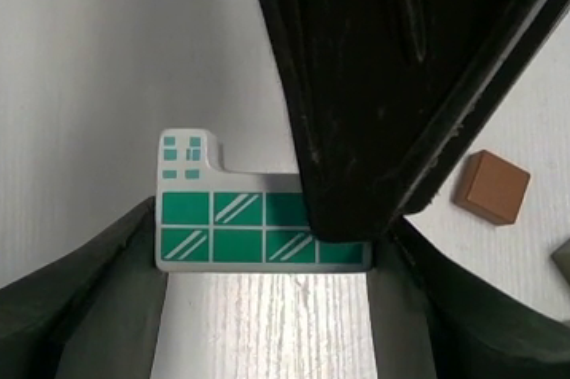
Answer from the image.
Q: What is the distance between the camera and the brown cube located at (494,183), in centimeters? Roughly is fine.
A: about 32 cm
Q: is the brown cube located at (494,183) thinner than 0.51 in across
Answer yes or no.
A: no
